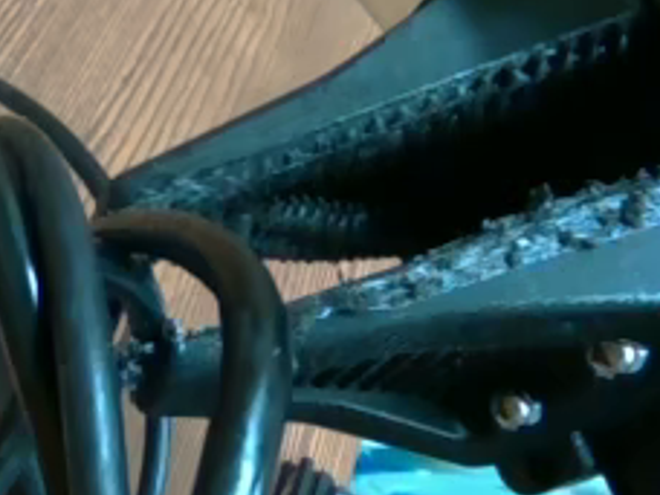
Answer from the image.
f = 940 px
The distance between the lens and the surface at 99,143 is 51.4 cm.
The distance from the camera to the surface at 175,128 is 56.8 cm.
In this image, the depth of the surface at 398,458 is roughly 127.3 cm.
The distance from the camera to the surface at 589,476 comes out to 16.5 cm.
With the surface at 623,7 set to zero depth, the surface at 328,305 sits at -2.8 cm.
